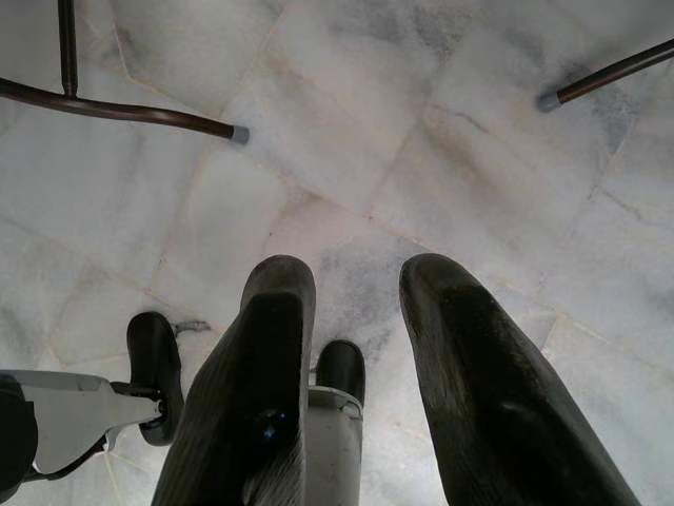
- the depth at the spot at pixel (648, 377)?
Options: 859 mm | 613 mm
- 613 mm
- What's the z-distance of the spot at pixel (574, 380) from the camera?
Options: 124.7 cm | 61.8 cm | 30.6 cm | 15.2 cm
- 61.8 cm
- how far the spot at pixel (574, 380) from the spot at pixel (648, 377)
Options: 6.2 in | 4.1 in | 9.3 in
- 4.1 in
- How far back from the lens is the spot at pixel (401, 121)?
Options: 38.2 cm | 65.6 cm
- 65.6 cm
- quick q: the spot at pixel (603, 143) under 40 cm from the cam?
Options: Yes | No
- No
